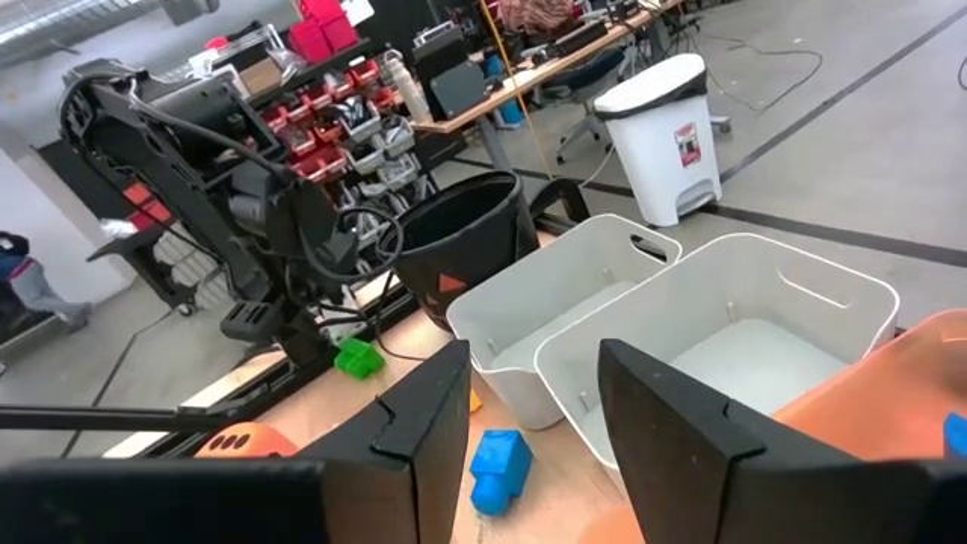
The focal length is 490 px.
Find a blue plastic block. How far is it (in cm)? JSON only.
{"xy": [502, 458], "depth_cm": 36.1}
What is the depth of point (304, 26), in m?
1.991
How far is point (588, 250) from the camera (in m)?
0.508
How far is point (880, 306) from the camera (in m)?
0.280
